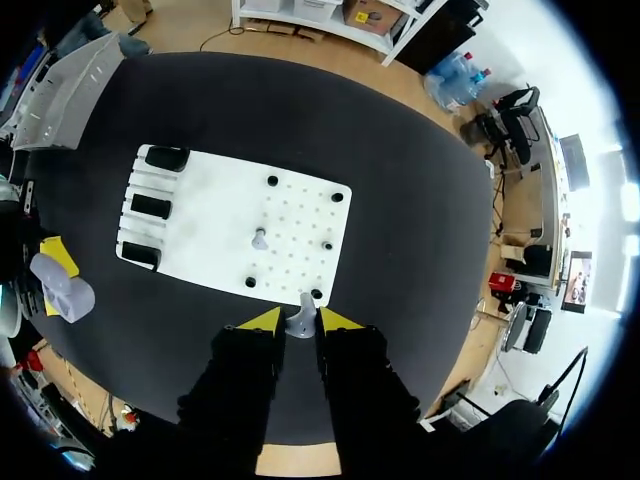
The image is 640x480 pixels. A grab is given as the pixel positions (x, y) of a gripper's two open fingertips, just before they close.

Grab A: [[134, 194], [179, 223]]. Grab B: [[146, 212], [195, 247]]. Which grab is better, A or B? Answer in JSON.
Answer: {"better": "A", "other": "finger_hits_object"}

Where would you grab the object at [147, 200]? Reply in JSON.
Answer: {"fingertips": [[152, 224], [159, 189]]}

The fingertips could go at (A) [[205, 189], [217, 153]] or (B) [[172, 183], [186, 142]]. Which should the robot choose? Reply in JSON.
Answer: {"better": "B", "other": "misses"}

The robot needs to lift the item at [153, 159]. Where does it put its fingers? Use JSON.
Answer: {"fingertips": [[165, 180], [179, 143]]}

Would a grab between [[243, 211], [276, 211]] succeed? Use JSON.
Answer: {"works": false, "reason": "misses"}

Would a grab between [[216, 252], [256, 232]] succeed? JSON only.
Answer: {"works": false, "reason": "finger_hits_object"}

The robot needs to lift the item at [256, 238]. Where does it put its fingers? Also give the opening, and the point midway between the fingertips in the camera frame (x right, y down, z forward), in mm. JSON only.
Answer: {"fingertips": [[243, 238], [276, 238]], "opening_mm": 38, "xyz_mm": [-53, 5, 232]}

